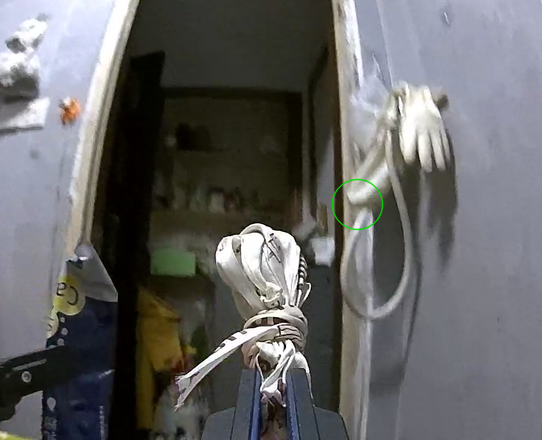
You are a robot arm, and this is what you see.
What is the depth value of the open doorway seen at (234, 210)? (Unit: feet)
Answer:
7.3 feet
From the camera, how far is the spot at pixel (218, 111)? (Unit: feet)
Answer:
7.8 feet
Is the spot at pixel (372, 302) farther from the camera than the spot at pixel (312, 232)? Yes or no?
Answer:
No
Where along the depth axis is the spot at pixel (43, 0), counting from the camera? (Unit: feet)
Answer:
3.2 feet
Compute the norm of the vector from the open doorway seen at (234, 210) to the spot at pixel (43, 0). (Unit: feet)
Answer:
5.1 feet
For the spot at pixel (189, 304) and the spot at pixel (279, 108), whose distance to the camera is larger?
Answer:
The spot at pixel (279, 108)
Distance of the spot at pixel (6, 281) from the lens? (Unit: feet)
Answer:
2.6 feet
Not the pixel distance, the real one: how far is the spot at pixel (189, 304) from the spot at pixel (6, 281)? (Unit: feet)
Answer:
4.1 feet
